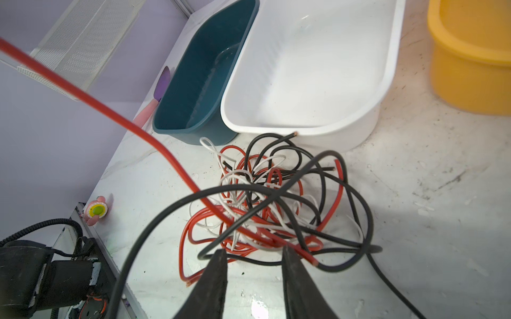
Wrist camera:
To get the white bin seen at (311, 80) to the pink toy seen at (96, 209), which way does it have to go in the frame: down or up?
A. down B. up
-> A
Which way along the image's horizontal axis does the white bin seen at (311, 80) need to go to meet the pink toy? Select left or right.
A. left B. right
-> A
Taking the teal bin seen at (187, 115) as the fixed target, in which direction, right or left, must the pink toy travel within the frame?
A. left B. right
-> B
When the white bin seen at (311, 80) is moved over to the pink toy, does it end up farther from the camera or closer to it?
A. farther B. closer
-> A
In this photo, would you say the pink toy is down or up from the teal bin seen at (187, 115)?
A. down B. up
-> A
